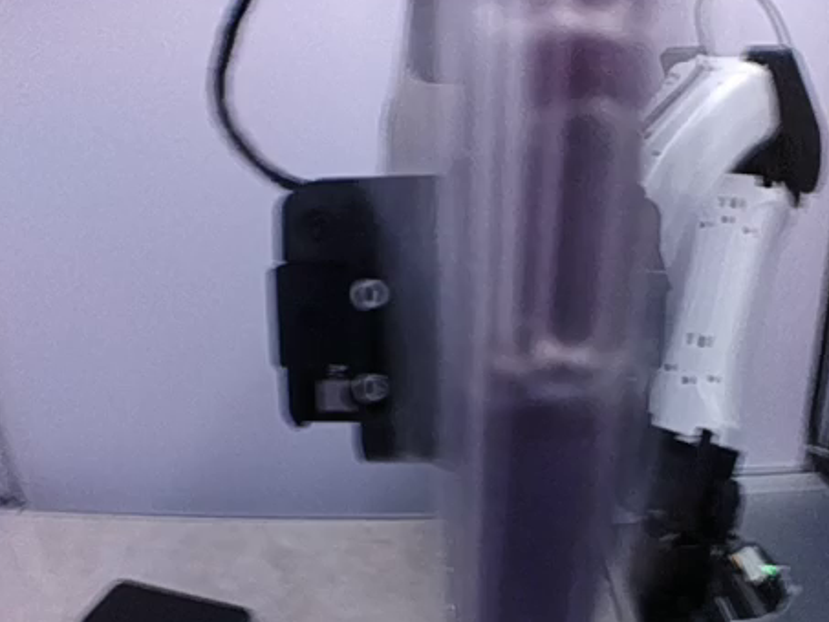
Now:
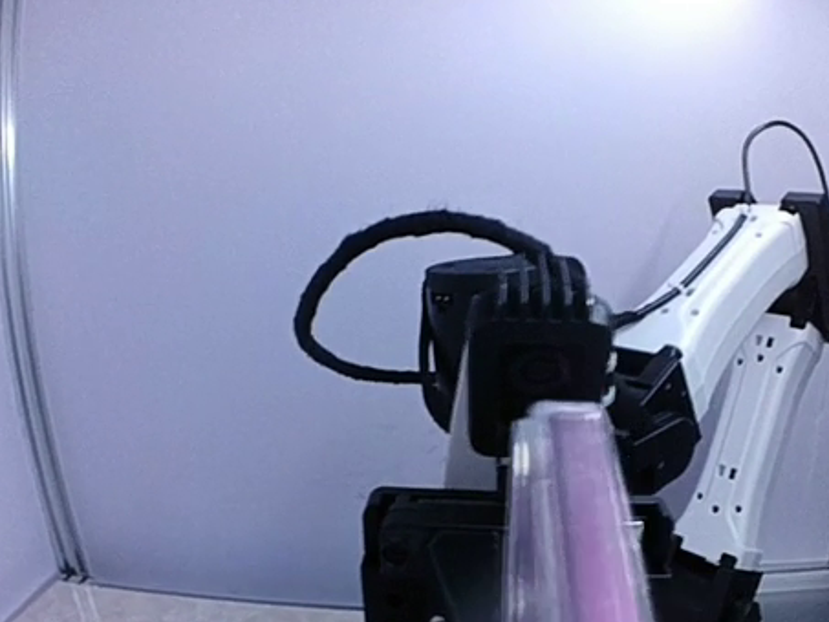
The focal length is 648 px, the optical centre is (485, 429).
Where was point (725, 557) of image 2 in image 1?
[700, 430]
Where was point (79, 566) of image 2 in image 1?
[15, 494]
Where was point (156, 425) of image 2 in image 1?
[92, 335]
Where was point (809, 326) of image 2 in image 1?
[777, 185]
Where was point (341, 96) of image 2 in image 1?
out of view
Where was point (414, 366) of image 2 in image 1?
hidden
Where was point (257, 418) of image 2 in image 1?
[197, 319]
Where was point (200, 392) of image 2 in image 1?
[138, 296]
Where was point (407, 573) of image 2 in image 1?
moved
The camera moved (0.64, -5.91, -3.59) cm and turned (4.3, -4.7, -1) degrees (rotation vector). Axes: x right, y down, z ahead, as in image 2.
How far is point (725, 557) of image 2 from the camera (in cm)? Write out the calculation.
Same point in image 1: (700, 430)
Lens distortion: too large to triangulate
Depth by eye: about 45.5 cm
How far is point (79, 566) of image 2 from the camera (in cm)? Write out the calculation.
Same point in image 1: (15, 494)
Lens distortion: too large to triangulate
Depth by eye: about 77.4 cm
